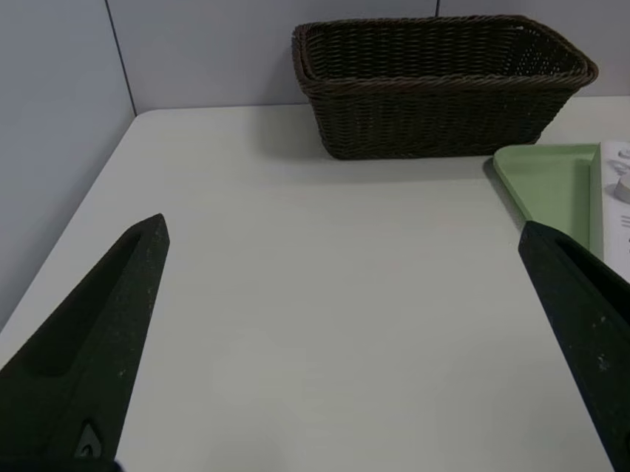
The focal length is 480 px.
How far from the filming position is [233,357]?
32.5 cm

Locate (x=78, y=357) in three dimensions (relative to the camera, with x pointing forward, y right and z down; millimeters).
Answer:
(76, -38, 20)

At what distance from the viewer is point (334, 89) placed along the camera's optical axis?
44.4 cm

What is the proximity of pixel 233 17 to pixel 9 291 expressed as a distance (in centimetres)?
41.0

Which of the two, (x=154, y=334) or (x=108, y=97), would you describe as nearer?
(x=154, y=334)

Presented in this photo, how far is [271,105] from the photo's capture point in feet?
2.158

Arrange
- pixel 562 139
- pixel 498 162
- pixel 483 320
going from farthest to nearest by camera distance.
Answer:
1. pixel 562 139
2. pixel 498 162
3. pixel 483 320

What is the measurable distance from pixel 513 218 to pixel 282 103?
1.182 feet

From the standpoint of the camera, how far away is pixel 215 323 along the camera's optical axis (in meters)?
0.350

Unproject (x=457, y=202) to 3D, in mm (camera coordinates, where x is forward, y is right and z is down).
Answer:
(464, 137, -32)

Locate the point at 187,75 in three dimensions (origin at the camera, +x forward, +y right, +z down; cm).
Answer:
(64.0, -17.1, -21.5)

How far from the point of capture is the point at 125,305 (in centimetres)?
9.2

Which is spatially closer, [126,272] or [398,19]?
[126,272]

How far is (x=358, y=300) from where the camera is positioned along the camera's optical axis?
36.6 cm

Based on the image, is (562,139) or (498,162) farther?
(562,139)

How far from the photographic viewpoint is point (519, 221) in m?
0.439

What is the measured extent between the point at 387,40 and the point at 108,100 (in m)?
0.353

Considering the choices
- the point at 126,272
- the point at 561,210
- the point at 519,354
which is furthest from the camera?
the point at 561,210

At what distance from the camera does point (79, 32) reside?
50.3cm

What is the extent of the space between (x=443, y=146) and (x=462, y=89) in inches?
3.32

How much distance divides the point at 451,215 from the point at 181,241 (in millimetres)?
249

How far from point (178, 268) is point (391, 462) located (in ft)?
0.751

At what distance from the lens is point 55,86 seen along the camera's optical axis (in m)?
0.452
